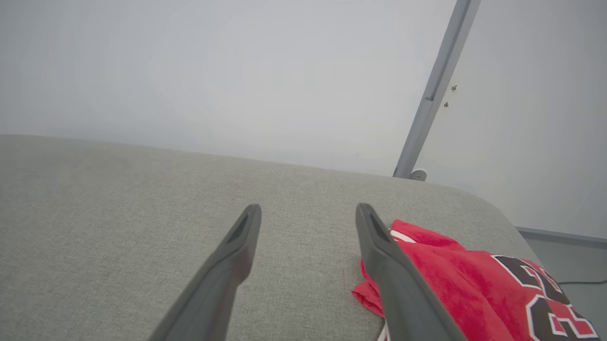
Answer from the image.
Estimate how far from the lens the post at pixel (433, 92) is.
20.8 in

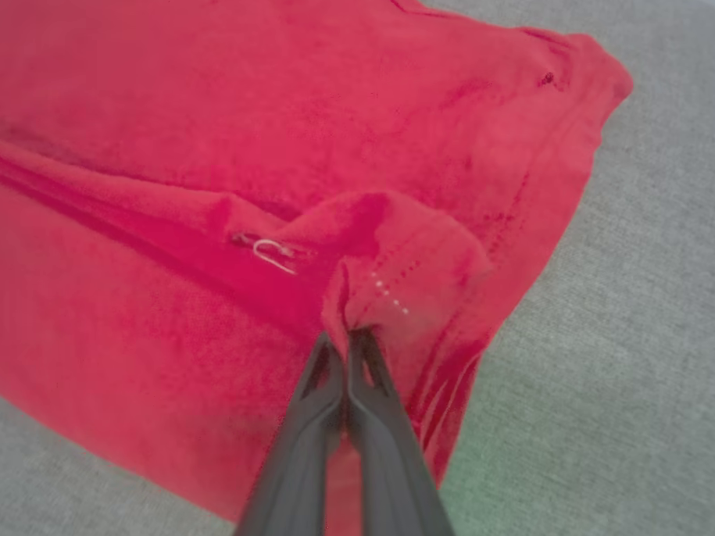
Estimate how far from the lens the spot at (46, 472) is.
5.1 in

